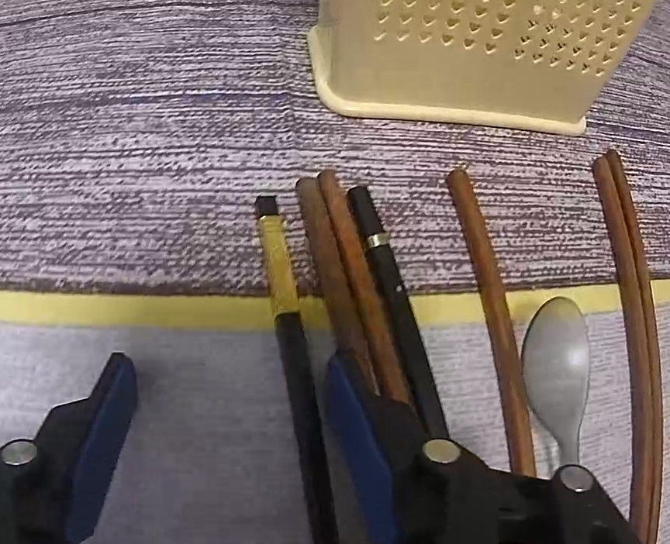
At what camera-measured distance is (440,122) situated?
0.188m

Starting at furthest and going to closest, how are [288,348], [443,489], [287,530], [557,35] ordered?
[557,35], [288,348], [287,530], [443,489]

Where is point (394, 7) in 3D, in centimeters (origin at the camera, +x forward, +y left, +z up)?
(14.0, -2.3, 8.6)

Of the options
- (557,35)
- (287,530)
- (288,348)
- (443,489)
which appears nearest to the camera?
(443,489)

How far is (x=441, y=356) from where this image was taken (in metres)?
0.139

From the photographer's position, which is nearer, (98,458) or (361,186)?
(98,458)

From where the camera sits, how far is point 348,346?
132mm

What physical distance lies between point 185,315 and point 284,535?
68mm

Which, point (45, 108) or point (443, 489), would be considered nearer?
point (443, 489)

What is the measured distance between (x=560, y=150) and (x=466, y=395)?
12.4cm

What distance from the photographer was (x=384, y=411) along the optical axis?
9.5 cm

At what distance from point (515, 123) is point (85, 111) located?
0.594 ft

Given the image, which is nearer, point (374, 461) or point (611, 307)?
point (374, 461)

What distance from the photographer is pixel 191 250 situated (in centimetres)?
14.2

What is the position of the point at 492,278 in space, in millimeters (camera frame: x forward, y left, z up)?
(150, -52, -3)

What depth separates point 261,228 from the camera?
148 mm

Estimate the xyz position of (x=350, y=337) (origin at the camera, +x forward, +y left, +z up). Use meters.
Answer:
(0.133, -0.005, -0.018)

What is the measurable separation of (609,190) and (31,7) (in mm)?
307

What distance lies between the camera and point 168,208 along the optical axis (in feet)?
0.483

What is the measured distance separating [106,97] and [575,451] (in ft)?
0.704

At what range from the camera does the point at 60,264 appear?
0.429ft

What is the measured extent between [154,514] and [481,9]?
186 mm

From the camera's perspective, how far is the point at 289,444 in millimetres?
120
